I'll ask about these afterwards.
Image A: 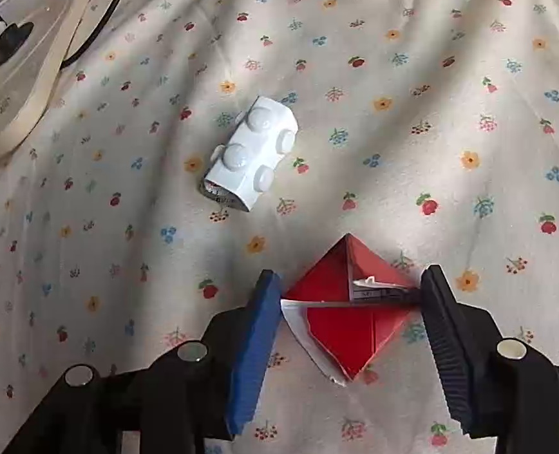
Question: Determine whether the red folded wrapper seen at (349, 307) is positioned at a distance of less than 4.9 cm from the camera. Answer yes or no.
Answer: No

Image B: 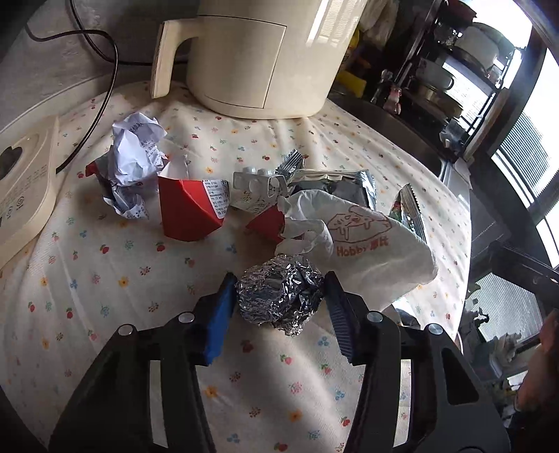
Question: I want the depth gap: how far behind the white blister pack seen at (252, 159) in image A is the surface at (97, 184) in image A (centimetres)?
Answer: 5.7 cm

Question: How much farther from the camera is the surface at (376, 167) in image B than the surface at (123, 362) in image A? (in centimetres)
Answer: 13.0 cm

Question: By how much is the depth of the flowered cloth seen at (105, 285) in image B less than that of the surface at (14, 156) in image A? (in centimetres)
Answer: 12.9 cm

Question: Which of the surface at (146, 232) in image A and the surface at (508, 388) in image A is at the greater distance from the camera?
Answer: The surface at (146, 232) in image A

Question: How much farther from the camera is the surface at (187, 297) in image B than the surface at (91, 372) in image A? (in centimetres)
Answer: 4.0 cm

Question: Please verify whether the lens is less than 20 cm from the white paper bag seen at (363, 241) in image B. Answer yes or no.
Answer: Yes

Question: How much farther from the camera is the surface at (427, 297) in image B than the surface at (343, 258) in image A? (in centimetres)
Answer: 3.9 cm

